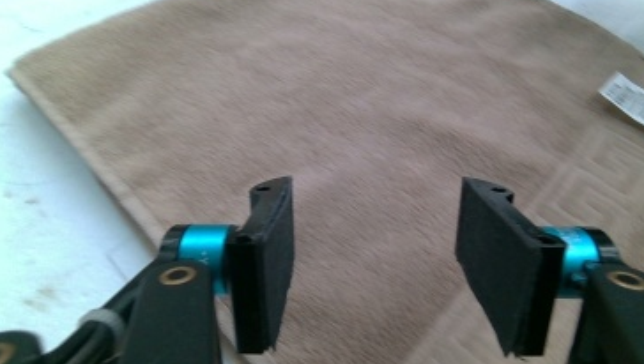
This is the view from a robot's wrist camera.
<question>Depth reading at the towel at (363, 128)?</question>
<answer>~22.6 cm</answer>
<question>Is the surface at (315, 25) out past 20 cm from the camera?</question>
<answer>yes</answer>
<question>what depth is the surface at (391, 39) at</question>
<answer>~27.2 cm</answer>
